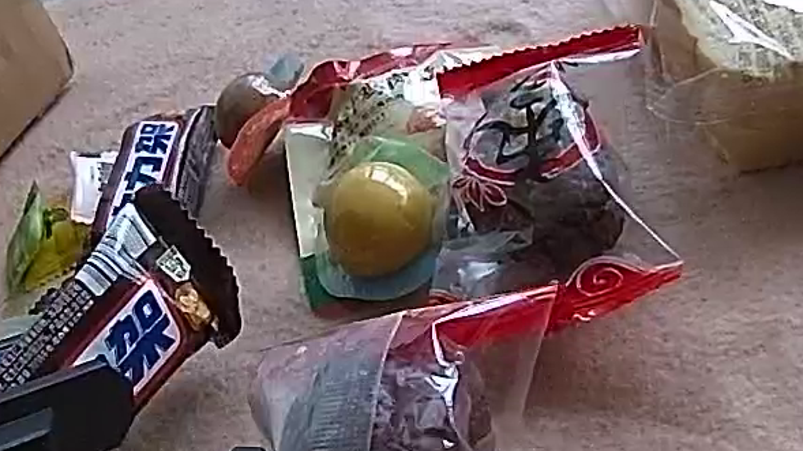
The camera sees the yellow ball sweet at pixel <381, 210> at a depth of 18.8 cm.
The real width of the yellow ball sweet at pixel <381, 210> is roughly 2.6 cm.
